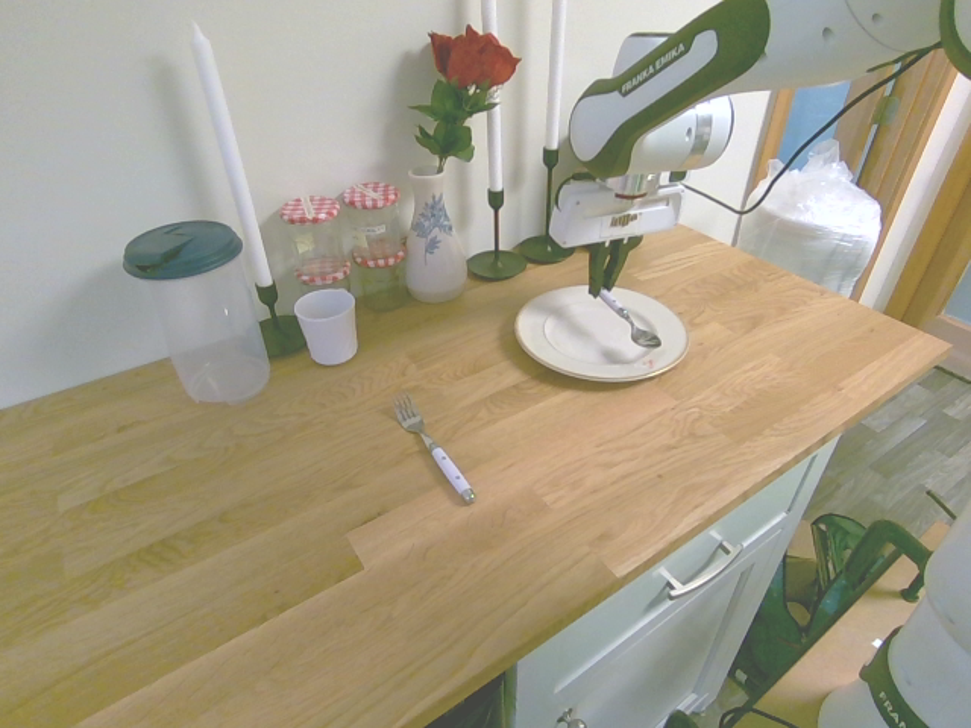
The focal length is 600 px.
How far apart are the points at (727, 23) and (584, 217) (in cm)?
33.0
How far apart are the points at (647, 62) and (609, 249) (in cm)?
32.1
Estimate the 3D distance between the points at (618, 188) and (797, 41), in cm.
32.2
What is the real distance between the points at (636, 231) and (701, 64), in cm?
34.8
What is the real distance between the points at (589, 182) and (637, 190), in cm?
6.2
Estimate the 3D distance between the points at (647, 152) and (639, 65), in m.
0.09
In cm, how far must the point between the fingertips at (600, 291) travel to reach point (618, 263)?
5.5
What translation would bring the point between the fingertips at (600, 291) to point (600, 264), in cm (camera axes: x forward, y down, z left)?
-4.9, -3.3, 0.9
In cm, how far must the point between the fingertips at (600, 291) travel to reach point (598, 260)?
6.5
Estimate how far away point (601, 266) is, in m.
0.85
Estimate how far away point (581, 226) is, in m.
0.79
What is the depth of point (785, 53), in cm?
45.3
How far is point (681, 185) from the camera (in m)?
0.81
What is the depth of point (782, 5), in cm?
44.2
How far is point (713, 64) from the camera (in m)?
0.48
